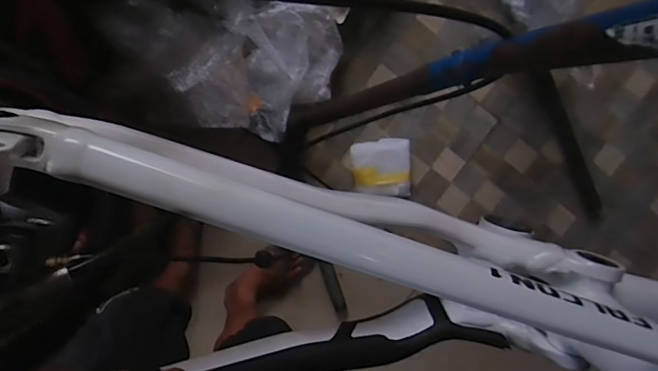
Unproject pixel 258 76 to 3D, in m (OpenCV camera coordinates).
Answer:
(-0.161, -0.249, 1.104)

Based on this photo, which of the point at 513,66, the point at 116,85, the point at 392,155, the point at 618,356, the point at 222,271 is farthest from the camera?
the point at 222,271

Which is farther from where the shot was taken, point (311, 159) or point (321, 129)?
point (311, 159)

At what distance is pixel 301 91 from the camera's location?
1.141m

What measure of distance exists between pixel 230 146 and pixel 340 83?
1.020 ft

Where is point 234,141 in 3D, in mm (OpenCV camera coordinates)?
(-228, -106, 1156)

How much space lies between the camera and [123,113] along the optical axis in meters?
1.090

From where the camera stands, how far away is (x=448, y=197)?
1.233 m

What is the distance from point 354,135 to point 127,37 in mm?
552

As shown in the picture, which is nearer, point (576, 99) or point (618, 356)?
point (618, 356)

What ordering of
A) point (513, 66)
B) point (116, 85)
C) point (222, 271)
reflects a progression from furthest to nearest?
point (222, 271)
point (116, 85)
point (513, 66)

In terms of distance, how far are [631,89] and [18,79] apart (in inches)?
52.26

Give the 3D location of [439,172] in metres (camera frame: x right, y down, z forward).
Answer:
(0.280, -0.032, 1.222)

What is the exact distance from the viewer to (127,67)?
1.032 meters

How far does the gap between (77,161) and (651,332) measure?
12.59 inches

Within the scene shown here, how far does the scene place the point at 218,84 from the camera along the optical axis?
1.083 metres

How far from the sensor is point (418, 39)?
1181 mm

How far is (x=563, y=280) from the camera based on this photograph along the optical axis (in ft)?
1.301

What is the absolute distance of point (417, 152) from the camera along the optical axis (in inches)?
47.67

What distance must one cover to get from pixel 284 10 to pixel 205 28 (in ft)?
0.600

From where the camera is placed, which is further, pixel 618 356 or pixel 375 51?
pixel 375 51

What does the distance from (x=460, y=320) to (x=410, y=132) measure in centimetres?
84.7

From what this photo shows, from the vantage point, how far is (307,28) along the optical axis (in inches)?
44.06
